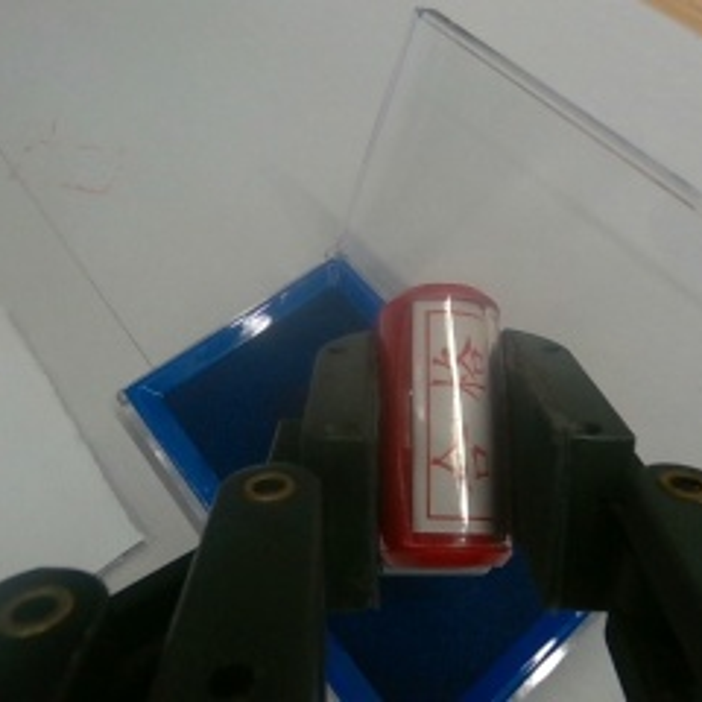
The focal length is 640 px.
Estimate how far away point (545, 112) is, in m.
0.153
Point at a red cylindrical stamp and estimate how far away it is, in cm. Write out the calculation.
Location: (440, 516)
Opposite edges: (442, 284), (446, 568)
Size in the image = sqrt((446 - 442)^2 + (568 - 284)^2) = 284 px
True size: about 4.3 cm
Distance = focal length * true size / size in the image = 640 * 4.3 / 284 = 9.7 cm
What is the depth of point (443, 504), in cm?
8.9
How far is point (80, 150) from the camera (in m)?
0.264
